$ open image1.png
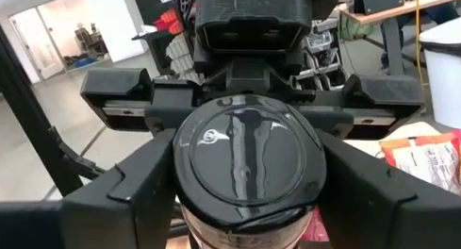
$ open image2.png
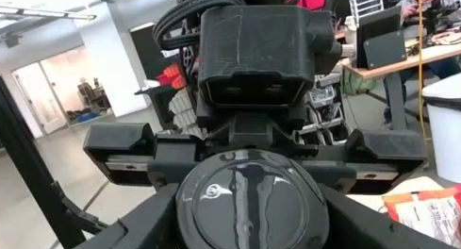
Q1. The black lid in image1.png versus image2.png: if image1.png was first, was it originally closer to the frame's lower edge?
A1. no

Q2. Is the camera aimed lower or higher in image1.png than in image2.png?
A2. lower

